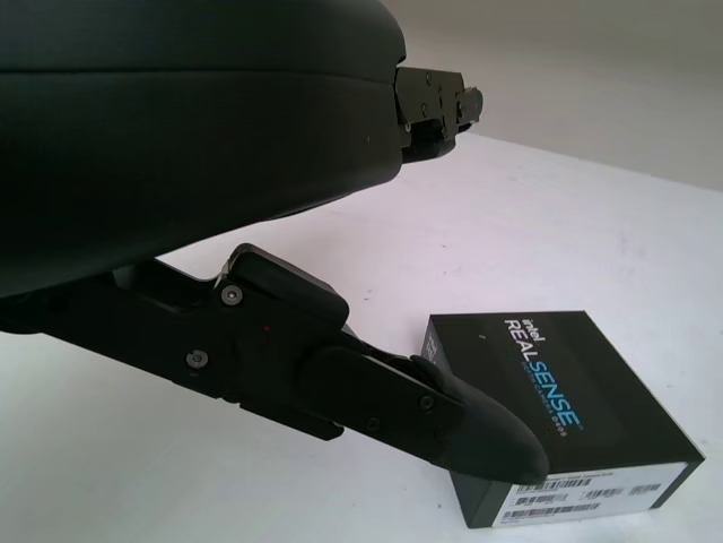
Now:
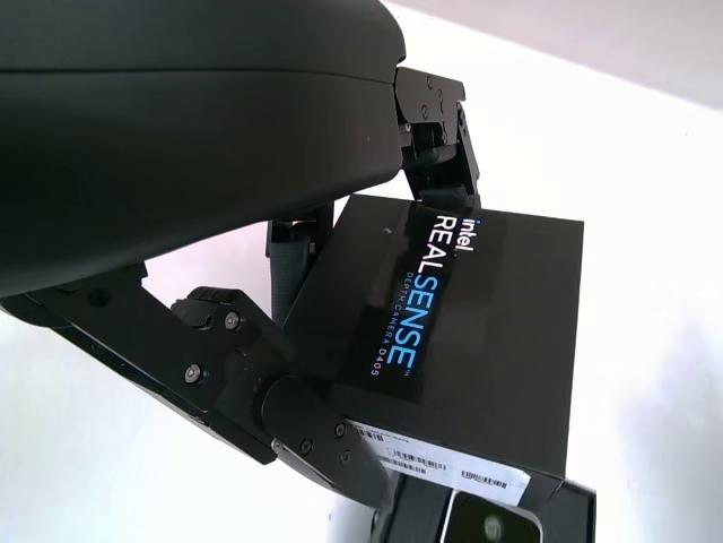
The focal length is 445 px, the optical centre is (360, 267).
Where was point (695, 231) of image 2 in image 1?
out of view
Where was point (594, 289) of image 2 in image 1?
out of view
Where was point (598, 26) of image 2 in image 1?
[695, 123]
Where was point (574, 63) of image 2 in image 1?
[669, 161]
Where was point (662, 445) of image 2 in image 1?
out of view
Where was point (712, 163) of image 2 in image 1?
out of view
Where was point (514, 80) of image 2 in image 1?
[611, 179]
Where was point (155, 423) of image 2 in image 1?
out of view
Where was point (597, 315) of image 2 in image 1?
out of view
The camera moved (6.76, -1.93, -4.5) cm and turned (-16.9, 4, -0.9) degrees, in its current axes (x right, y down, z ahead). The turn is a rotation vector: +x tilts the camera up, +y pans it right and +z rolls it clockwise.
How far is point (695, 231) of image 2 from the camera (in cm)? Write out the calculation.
In image 1: out of view, so can't triangulate
Estimated depth ≈ 37.6 cm
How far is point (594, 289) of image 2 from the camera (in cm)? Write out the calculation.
In image 1: out of view, so can't triangulate
Estimated depth ≈ 33.4 cm
